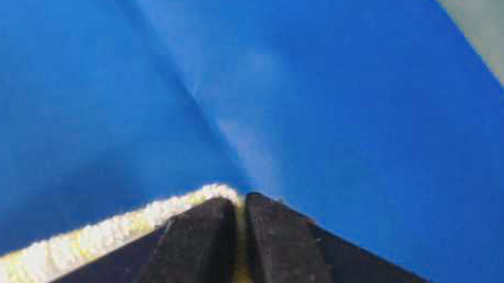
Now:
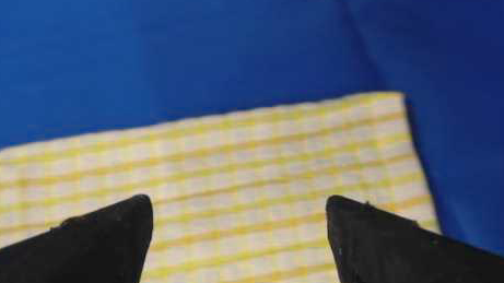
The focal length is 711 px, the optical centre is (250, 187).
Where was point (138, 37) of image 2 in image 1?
out of view
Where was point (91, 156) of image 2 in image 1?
out of view
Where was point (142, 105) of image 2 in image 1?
out of view
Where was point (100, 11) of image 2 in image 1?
out of view
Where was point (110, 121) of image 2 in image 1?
out of view
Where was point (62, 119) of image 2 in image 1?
out of view
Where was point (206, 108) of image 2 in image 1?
out of view
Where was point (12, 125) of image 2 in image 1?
out of view
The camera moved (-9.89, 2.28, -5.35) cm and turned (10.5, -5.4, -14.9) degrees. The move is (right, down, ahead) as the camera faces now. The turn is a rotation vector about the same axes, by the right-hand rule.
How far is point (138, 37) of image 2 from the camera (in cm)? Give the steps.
Match in image 1: out of view, so can't triangulate
Depth ≈ 43.8 cm
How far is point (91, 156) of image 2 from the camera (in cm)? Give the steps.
Match in image 1: out of view, so can't triangulate
Depth ≈ 39.0 cm
